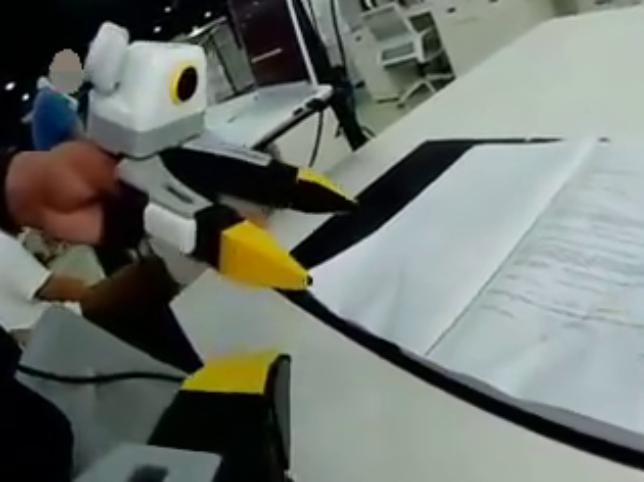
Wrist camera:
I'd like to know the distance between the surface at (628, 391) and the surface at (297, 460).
Around 21.8 cm.
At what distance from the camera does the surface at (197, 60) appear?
Close to 25.5 cm.
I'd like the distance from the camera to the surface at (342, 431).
It's about 28.3 cm away.
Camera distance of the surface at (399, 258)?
Roughly 40.5 cm.
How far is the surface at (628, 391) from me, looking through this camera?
It's roughly 17.2 cm from the lens.
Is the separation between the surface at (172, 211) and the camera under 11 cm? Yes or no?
no
